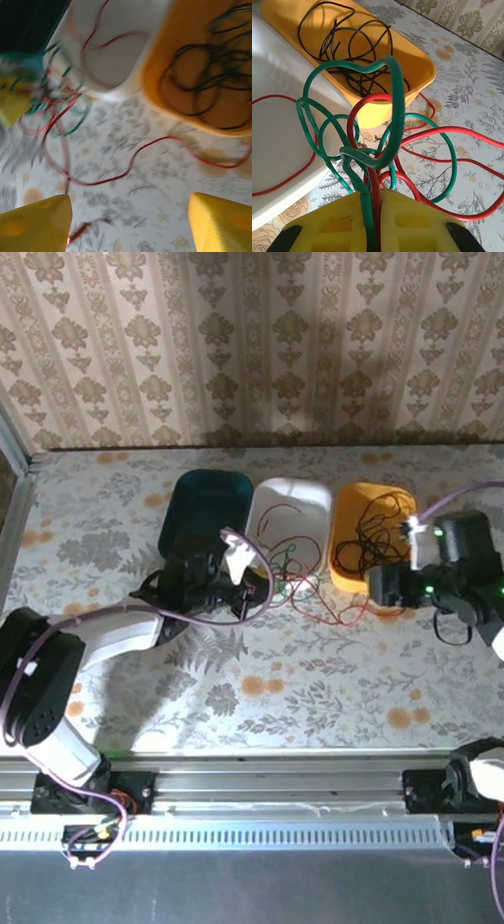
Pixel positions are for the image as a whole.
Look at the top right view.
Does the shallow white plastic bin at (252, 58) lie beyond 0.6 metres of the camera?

no

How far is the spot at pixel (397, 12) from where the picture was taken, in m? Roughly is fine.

The camera is 0.53 metres from the spot at pixel (397, 12).

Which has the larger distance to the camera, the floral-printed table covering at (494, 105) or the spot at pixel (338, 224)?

The floral-printed table covering at (494, 105).

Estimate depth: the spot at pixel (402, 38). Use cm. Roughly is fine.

I'd say 32 centimetres.

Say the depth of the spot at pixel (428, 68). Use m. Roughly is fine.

The spot at pixel (428, 68) sits about 0.30 metres away.

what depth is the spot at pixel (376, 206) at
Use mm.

Around 72 millimetres.

